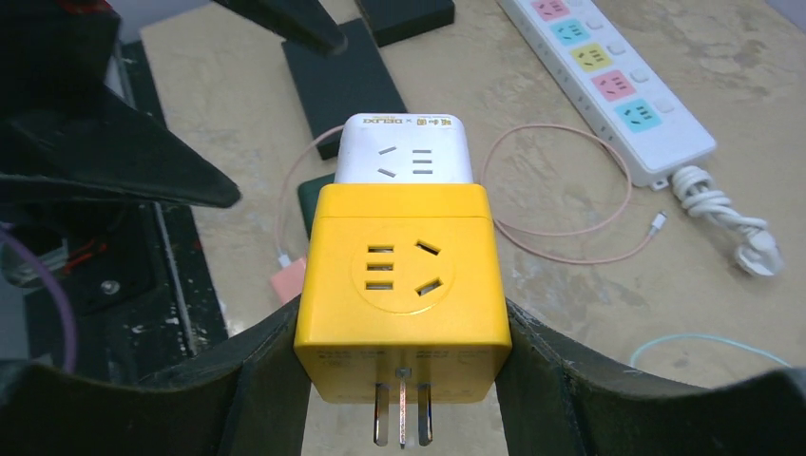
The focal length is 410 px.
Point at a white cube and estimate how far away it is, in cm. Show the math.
Location: (406, 150)
Edges: (340, 148), (468, 148)
Size in the image = 468 − 340 = 128 px
True size ≈ 5.3 cm
Distance from the camera = focal length × true size / size in the image = 410 × 5.3 / 128 = 17.0 cm
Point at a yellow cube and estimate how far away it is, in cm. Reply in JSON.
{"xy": [401, 285], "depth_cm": 11.7}
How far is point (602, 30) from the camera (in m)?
0.446
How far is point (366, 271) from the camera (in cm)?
12.0
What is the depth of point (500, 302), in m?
0.116
